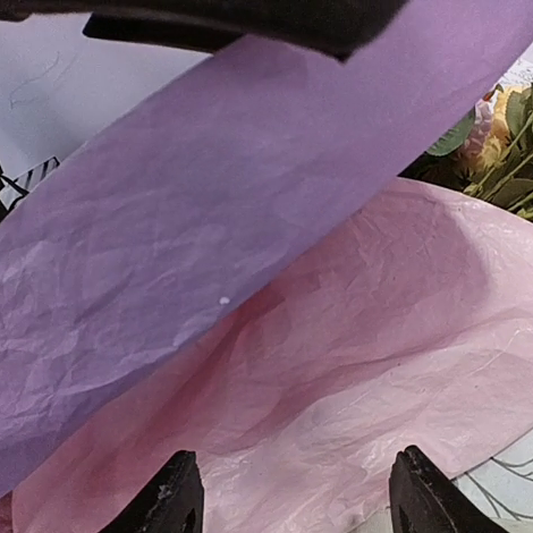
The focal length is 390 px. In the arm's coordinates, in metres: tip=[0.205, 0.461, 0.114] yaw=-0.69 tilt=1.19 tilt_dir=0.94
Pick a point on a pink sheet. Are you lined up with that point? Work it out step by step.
Pink sheet: at (437, 326)
Spot straight below the gripper: (324, 504)
Gap right in the picture ≈ 0.061 m
Gap up in the picture ≈ 0.072 m
Picture right, in the arm's axes = (cos(yaw), sin(yaw)) = (cos(-0.69), sin(-0.69)) = (0.771, -0.637)
Picture up, in the arm's axes = (-sin(yaw), cos(yaw)) = (0.637, 0.771)
Move = gap right * picture right + gap up * picture up = 0.061 * (0.771, -0.637) + 0.072 * (0.637, 0.771) = (0.093, 0.017) m
New position = tip + move = (0.205, 0.461) + (0.093, 0.017) = (0.298, 0.478) m
Length of the move = sqrt(0.093^2 + 0.017^2) = 0.095 m
Lined up (within 0.02 m)? 0.095 >= 0.02, so no
